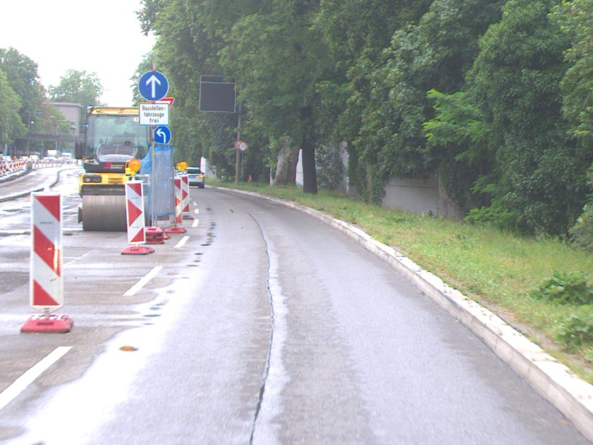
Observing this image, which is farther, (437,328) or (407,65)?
(407,65)

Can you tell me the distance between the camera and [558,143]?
3430 centimetres

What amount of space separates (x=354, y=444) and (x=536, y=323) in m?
6.41

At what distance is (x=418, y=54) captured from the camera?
45550 millimetres

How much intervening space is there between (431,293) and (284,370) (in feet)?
27.7

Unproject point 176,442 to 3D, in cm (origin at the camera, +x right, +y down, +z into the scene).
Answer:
(-66, 121, 1004)

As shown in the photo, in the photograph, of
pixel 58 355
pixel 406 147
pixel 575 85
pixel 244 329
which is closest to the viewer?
pixel 58 355

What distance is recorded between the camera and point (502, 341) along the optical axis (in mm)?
15389

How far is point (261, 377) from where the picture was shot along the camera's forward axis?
12933 mm

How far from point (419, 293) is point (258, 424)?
426 inches

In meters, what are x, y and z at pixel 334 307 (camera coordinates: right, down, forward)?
(0.40, 0.90, 19.26)

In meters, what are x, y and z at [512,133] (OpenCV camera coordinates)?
(4.85, -2.00, 40.53)

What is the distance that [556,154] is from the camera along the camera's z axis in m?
34.2

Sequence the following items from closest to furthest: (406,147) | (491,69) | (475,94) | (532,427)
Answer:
(532,427) → (491,69) → (475,94) → (406,147)

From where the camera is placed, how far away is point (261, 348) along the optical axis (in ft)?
49.5

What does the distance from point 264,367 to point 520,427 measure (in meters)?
3.32

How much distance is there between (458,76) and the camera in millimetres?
45781

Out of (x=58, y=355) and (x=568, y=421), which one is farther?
(x=58, y=355)

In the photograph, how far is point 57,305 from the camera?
16682 mm

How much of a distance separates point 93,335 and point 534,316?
158 inches

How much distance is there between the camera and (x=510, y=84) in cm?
3467

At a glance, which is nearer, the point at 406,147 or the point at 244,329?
the point at 244,329

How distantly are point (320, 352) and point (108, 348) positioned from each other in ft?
5.74
